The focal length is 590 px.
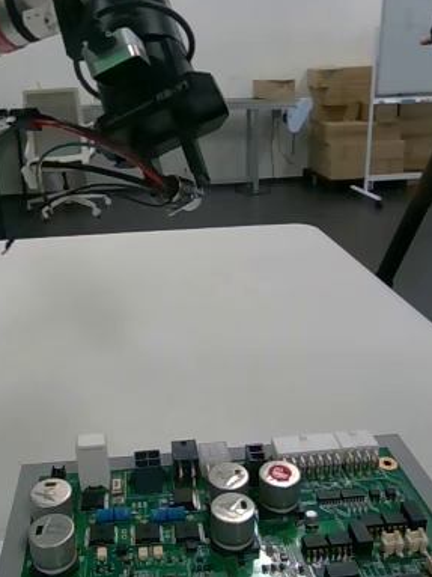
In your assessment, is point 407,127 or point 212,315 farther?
point 407,127

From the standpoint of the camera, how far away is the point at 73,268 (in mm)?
1048

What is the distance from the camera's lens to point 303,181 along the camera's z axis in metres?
5.57

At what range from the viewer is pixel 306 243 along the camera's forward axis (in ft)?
3.88

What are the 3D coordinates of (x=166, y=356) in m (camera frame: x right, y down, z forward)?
(-0.061, 0.083, 0.718)

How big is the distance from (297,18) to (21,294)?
4802mm

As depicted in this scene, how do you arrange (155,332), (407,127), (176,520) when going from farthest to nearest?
1. (407,127)
2. (155,332)
3. (176,520)

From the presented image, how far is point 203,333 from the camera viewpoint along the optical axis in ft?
2.56

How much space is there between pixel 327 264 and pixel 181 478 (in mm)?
825

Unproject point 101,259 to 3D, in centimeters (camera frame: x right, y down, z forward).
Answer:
(-21.5, -5.4, 110.5)

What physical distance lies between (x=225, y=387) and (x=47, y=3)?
426 millimetres

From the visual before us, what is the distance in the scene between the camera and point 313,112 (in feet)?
17.30

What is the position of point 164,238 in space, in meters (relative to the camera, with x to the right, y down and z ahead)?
(-0.108, -0.103, 1.236)

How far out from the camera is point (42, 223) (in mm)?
4320

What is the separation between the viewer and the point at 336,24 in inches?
201.12

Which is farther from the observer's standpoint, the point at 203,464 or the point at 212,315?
the point at 212,315

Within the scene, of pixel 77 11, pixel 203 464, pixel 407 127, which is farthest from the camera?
pixel 407 127

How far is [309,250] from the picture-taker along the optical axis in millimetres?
1138

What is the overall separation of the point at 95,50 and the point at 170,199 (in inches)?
5.22

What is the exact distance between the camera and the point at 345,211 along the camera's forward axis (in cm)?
459.6

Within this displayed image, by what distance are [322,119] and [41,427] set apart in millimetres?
5013

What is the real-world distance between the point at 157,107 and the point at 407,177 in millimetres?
4963

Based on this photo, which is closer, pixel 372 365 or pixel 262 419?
pixel 262 419
